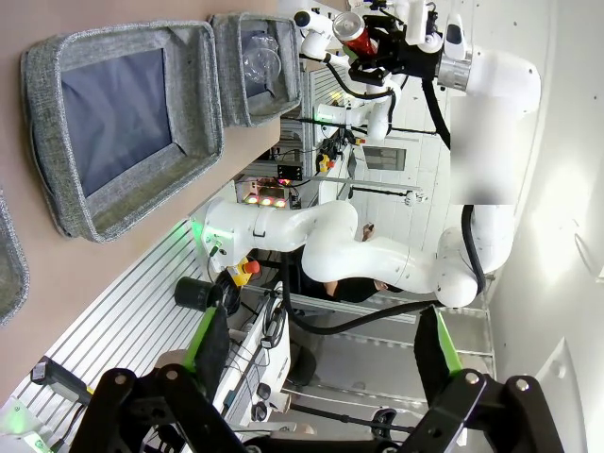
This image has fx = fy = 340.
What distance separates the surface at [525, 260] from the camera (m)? 2.90 m from the camera.
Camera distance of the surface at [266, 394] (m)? I'd estimate 1.24 m.
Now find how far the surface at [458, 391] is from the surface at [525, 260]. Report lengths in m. It comes to 3.53 m.
